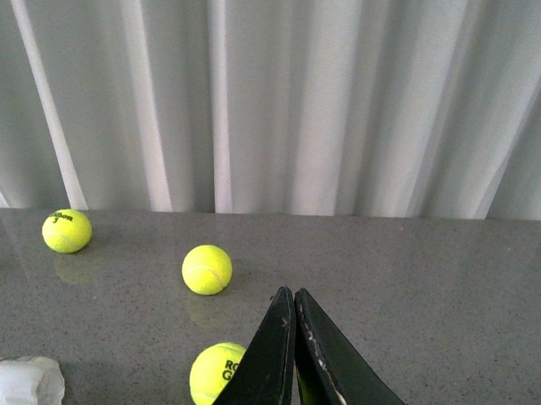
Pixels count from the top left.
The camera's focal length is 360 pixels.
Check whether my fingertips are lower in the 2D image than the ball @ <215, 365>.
No.
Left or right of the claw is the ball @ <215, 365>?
Left.
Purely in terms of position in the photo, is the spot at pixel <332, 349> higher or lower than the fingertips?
Lower.
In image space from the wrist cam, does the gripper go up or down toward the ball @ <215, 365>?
Down.
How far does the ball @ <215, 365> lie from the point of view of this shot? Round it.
0.32 meters.
